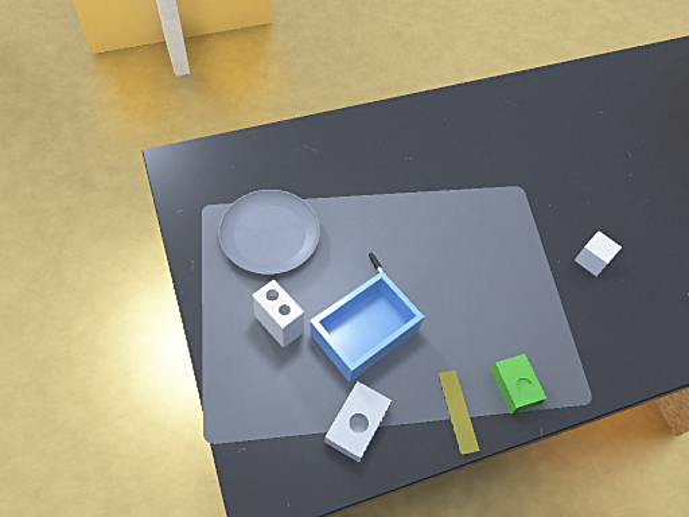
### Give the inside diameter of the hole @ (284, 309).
0.016 m

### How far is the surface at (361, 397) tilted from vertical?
90 degrees

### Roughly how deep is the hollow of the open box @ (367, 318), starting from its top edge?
0.037 m

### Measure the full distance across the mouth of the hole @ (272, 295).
0.018 m

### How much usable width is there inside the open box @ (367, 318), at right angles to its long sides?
0.073 m

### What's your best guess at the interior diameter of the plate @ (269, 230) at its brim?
0.147 m

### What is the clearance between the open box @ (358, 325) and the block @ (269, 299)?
0.009 m

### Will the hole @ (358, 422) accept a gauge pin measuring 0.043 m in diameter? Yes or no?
No

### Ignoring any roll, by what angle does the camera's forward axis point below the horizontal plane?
59 degrees

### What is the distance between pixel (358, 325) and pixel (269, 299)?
0.130 m

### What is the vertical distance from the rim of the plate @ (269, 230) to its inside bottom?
0.012 m

